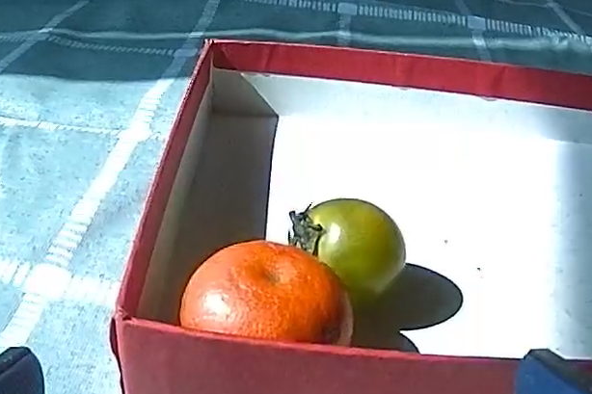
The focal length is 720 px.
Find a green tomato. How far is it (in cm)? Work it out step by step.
Location: (359, 244)
Endpoints: (313, 204), (393, 281)
Apparent size = sqrt((393 - 313)**2 + (281 - 204)**2) = 111 px
Actual size ~ 3.3 cm
Distance from the camera = focal length * actual size / apparent size = 720 * 3.3 / 111 = 21.4 cm
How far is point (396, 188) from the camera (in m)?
0.284
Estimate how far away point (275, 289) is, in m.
0.177
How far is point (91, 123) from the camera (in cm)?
31.7
